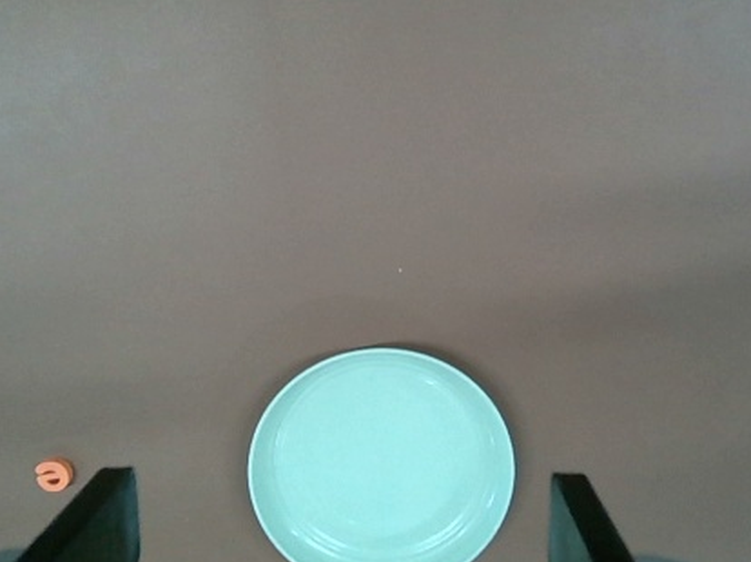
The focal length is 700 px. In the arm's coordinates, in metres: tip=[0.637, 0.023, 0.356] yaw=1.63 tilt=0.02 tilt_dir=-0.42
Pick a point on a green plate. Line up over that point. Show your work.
Green plate: pixel (381, 470)
Going straight down, the gripper lands at: (381, 249)
Error right in the picture ≈ -0.002 m
Error up in the picture ≈ -0.175 m
Picture right, in the arm's axes = (cos(yaw), sin(yaw)) = (cos(1.63), sin(1.63)) = (-0.059, 0.998)
Picture up, in the arm's axes = (-sin(yaw), cos(yaw)) = (-0.998, -0.059)
Move = error right * picture right + error up * picture up = -0.002 * (-0.059, 0.998) + (-0.175) * (-0.998, -0.059) = (0.175, 0.008) m
New position = tip + move = (0.637, 0.023) + (0.175, 0.008) = (0.812, 0.031) m
Length of the move = sqrt(0.175^2 + 0.008^2) = 0.175 m
Lined up to begin with (within 0.02 m)? 0.175 >= 0.02, so no
